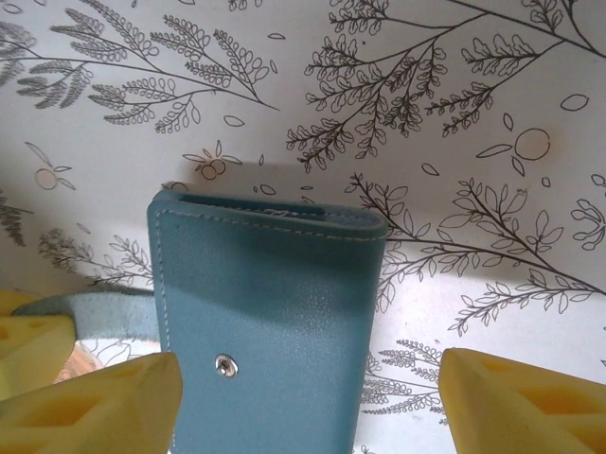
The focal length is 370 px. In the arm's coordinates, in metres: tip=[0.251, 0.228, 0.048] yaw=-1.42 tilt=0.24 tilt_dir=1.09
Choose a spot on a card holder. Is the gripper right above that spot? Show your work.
Card holder: pixel (275, 312)
Going straight down, the gripper lands at: (319, 334)
Gap right in the image ≈ -0.013 m
Gap up in the image ≈ 0.006 m
Image right, in the arm's axes = (cos(yaw), sin(yaw)) = (cos(-1.42), sin(-1.42)) = (0.150, -0.989)
Image up, in the arm's axes = (-sin(yaw), cos(yaw)) = (0.989, 0.150)
Move = gap right × image right + gap up × image up = -0.013 × (0.150, -0.989) + 0.006 × (0.989, 0.150) = (0.004, 0.014) m
Target = tip + move = (0.251, 0.228) + (0.004, 0.014) = (0.255, 0.242) m
Distance to move = √(0.004² + 0.014²) = 0.015 m
Lined up (within 0.02 m)? 0.015 < 0.02, so yes
